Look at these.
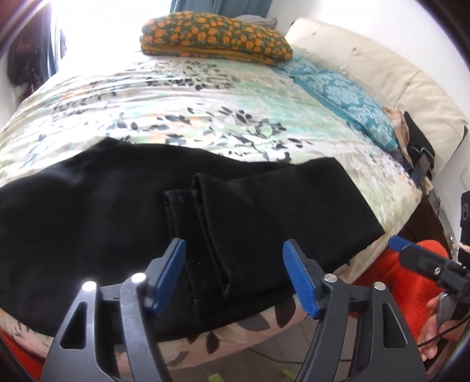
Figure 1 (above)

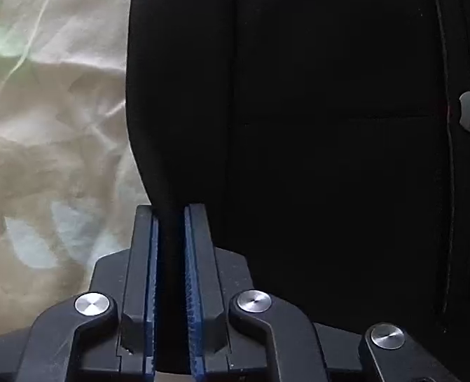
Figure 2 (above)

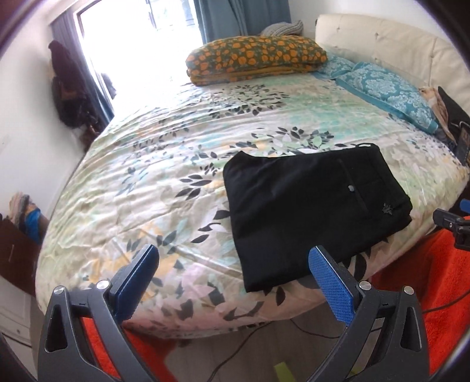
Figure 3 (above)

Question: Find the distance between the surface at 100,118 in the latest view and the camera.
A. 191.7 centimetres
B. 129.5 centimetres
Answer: A

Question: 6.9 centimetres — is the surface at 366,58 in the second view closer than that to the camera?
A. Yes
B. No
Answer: B

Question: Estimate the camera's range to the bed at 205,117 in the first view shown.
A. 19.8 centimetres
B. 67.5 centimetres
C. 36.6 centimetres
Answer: C

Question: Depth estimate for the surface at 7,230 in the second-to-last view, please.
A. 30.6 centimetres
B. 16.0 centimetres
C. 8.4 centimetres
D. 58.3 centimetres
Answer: B

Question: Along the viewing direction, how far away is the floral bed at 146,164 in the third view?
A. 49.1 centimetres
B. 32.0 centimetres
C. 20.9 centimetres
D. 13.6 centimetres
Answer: A

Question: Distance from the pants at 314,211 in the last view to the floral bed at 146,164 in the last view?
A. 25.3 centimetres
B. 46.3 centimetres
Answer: B

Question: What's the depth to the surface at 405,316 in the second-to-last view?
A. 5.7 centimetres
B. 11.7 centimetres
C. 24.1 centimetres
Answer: B

